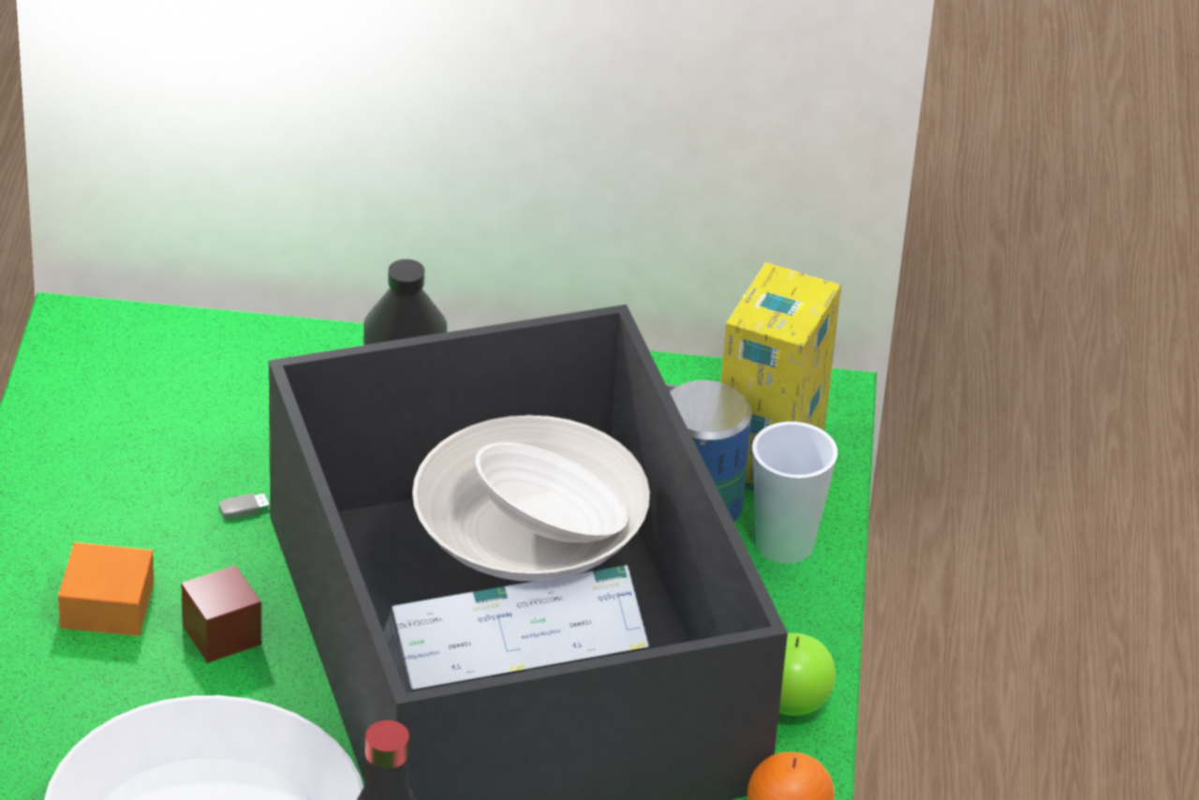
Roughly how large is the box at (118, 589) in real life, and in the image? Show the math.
Real size ≈ 6.9 cm
Opposite edges: (62, 584), (150, 593)
Apparent size = sqrt((150 - 62)^2 + (593 - 584)^2) = 88 px
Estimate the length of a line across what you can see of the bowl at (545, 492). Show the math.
Real size ≈ 12.8 cm
Opposite edges: (475, 458), (620, 530)
Apparent size = sqrt((620 - 475)^2 + (530 - 458)^2) = 162 px
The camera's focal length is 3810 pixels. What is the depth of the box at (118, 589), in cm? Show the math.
Distance = focal length * real size / apparent size = 3810 * 6.9 / 88 = 298.7 cm
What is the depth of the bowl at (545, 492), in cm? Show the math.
Distance = focal length * real size / apparent size = 3810 * 12.8 / 162 = 301.0 cm
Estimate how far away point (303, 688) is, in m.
2.996
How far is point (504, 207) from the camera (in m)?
3.292
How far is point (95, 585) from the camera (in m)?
3.021
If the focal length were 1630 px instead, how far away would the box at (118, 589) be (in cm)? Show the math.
Distance = focal length * real size / apparent size = 1630 * 6.9 / 88 = 127.8 cm
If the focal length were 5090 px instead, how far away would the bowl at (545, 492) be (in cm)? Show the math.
Distance = focal length * real size / apparent size = 5090 * 12.8 / 162 = 402.2 cm
